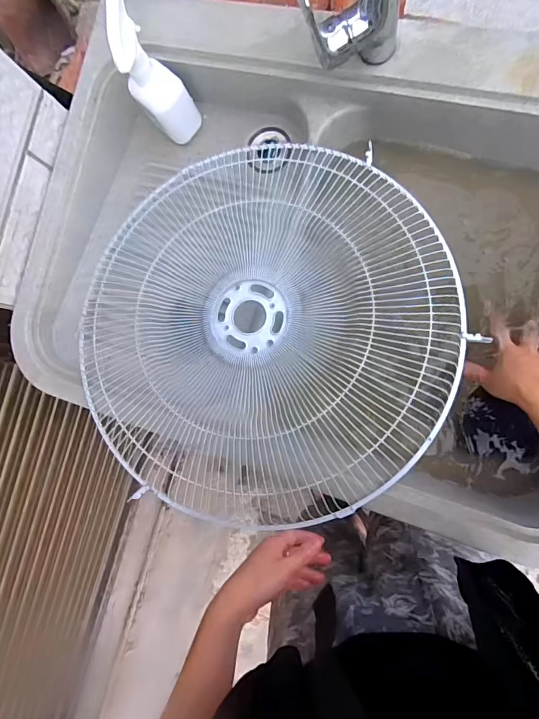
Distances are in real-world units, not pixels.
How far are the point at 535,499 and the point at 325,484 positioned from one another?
0.922ft

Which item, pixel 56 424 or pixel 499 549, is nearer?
pixel 499 549

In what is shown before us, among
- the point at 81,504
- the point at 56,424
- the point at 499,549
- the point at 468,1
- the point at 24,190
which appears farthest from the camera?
the point at 468,1

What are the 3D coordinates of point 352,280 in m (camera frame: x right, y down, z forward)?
(0.092, -0.088, 0.471)

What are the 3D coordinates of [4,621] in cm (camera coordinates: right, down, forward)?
(-56.7, 56.1, 90.3)

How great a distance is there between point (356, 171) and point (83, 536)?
1.086m

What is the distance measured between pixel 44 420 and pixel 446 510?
0.745 meters

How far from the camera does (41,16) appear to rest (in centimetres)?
102.0

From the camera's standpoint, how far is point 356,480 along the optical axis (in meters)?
0.451

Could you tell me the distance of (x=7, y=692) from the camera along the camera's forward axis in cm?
98.0

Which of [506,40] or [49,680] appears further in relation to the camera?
[49,680]

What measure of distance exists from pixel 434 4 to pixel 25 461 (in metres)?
1.579

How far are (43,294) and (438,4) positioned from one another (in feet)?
4.458

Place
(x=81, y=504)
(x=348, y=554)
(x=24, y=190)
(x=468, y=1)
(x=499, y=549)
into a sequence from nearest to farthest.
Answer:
(x=499, y=549), (x=24, y=190), (x=348, y=554), (x=81, y=504), (x=468, y=1)

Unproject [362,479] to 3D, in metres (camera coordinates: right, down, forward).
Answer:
(0.101, 0.129, 0.455)

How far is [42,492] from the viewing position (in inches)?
35.33

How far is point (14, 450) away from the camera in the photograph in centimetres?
78.7

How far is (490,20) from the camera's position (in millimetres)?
1184

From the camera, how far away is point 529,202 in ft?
1.842

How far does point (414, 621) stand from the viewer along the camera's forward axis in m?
0.440

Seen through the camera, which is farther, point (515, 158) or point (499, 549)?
point (515, 158)

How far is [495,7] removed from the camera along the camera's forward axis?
3.843ft

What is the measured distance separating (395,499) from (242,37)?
0.594 metres
